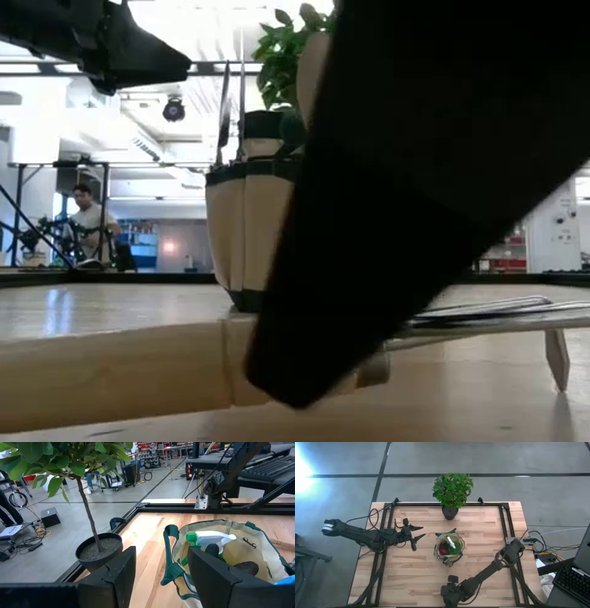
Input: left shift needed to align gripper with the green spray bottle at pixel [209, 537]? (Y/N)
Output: N
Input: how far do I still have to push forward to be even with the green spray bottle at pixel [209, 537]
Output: 127 mm
